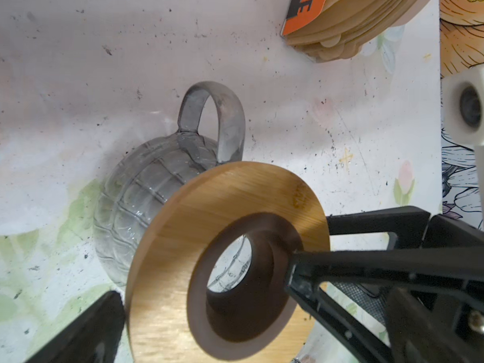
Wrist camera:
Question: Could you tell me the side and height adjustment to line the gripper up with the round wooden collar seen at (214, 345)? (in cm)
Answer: left by 1.6 cm, then down by 2.7 cm

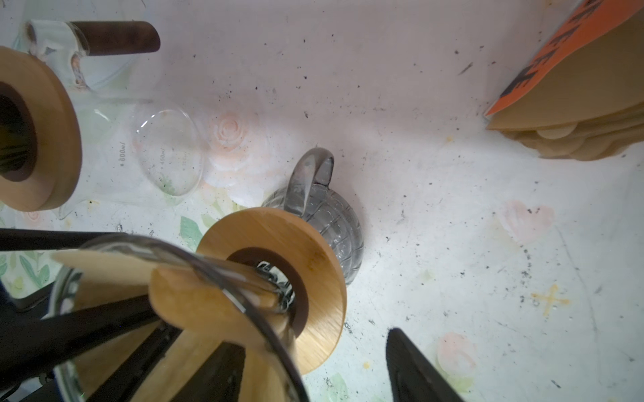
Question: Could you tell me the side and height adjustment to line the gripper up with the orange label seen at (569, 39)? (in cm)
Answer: right by 15.3 cm, then up by 11.3 cm

